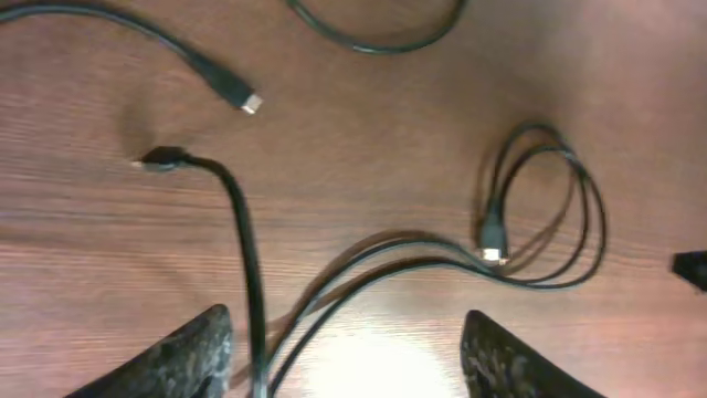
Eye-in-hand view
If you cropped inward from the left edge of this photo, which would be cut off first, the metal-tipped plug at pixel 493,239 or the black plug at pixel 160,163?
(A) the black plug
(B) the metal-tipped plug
(A) the black plug
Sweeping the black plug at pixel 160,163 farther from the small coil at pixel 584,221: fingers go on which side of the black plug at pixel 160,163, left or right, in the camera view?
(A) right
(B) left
(A) right
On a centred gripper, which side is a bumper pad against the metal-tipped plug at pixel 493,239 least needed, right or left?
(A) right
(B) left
(B) left
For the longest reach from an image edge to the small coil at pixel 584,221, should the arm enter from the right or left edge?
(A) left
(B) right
(A) left
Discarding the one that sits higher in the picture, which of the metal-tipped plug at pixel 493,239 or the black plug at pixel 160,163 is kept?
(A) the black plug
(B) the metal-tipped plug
(B) the metal-tipped plug
